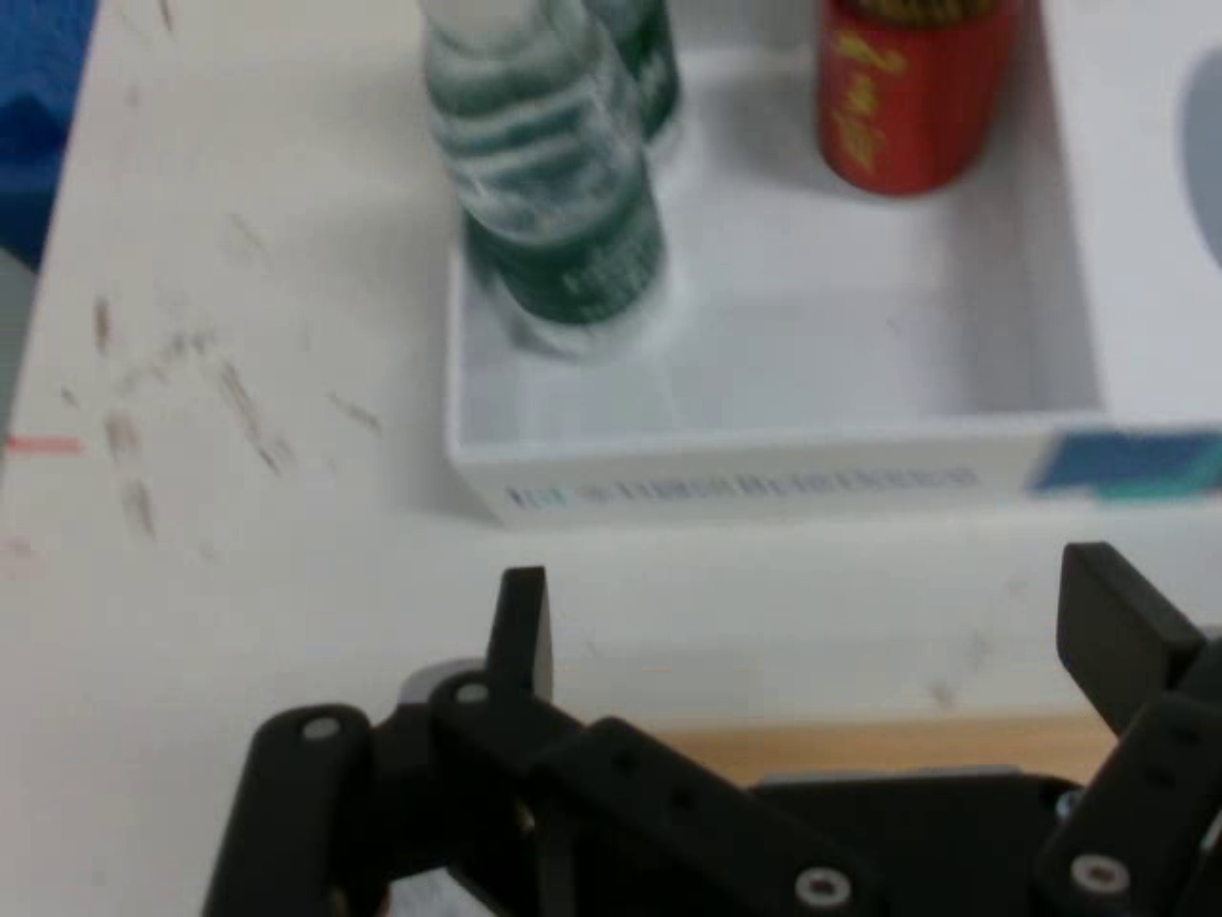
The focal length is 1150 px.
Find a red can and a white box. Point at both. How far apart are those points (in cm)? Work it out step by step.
Red can: pixel (907, 98), depth ≈ 37.8 cm
White box: pixel (764, 480), depth ≈ 37.0 cm
Gap in the image plane ≈ 13.3 cm
Depth gap = 37.8 − 37.0 = 0.8 cm
Distance = √(gap in the image plane² + depth gap²) = √(13.3² + 0.8²) = 13.3 cm
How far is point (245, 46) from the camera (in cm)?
52.0
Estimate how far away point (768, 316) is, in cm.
43.5
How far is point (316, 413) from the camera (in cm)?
45.4
